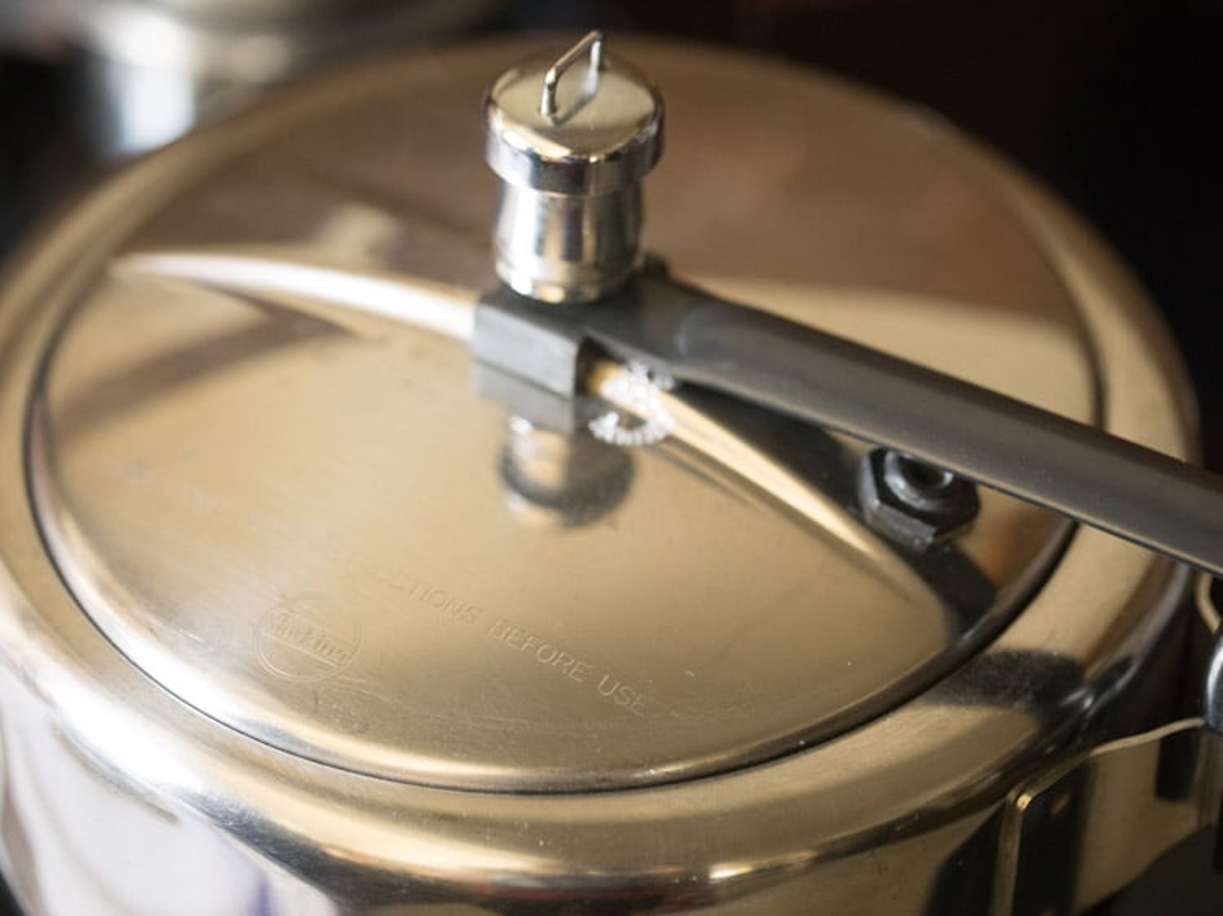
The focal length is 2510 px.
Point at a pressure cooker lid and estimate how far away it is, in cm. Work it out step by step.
Location: (511, 507)
Edges: (30, 466), (1090, 418)
Size in pixels = √((1090 − 30)² + (466 − 418)²) = 1061 px
True size ≈ 18.0 cm
Depth = focal length × true size ÷ size in pixels = 2510 × 18.0 ÷ 1061 = 42.6 cm
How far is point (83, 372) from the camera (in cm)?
44.4
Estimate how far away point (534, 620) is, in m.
0.399
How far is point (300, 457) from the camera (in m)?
0.425
